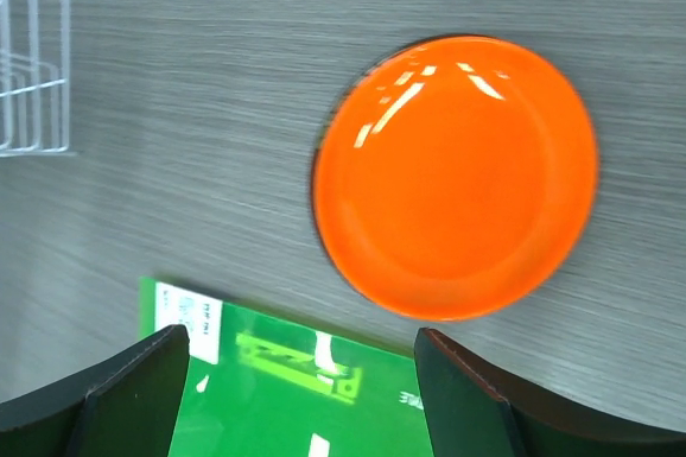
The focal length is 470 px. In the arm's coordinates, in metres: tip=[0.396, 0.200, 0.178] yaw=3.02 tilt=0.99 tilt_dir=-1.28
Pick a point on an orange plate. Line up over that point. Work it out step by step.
Orange plate: pixel (457, 159)
Spot straight below the gripper: (421, 310)
Error right in the picture ~ 0.016 m
Error up in the picture ~ 0.085 m
Picture right, in the arm's axes = (cos(yaw), sin(yaw)) = (cos(3.02), sin(3.02)) = (-0.993, 0.121)
Picture up, in the arm's axes = (-sin(yaw), cos(yaw)) = (-0.121, -0.993)
Move = error right * picture right + error up * picture up = 0.016 * (-0.993, 0.121) + 0.085 * (-0.121, -0.993) = (-0.026, -0.082) m
Goal = tip + move = (0.396, 0.200) + (-0.026, -0.082) = (0.370, 0.118) m
Length of the move = sqrt((-0.026)**2 + (-0.082)**2) = 0.086 m
Lined up already (within 0.02 m)? 0.086 >= 0.02, so no
